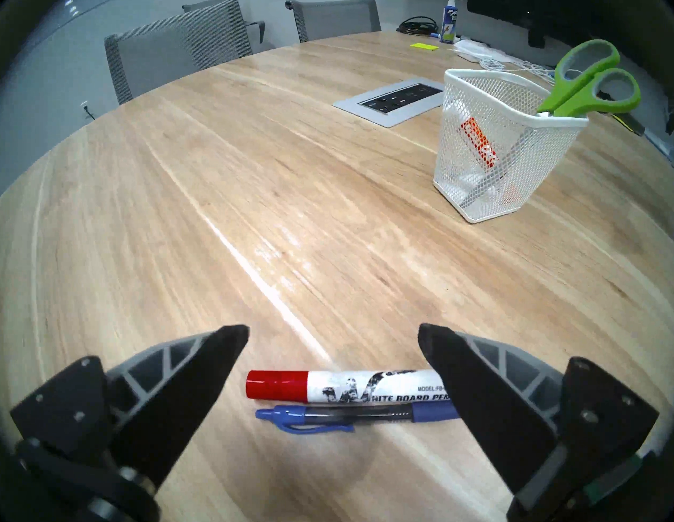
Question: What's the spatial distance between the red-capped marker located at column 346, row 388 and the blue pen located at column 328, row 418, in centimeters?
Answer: My estimate is 1.9 centimeters.

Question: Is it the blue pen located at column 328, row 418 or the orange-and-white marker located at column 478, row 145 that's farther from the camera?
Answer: Looks like the orange-and-white marker.

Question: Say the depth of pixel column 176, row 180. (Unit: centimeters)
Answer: Somewhere near 28.7 centimeters.

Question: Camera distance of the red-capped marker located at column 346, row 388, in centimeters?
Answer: 13.8 centimeters.

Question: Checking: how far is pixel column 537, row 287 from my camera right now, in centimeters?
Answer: Maybe 19.4 centimeters.

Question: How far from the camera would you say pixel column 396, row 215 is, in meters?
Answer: Pixel column 396, row 215 sits about 0.245 meters away.

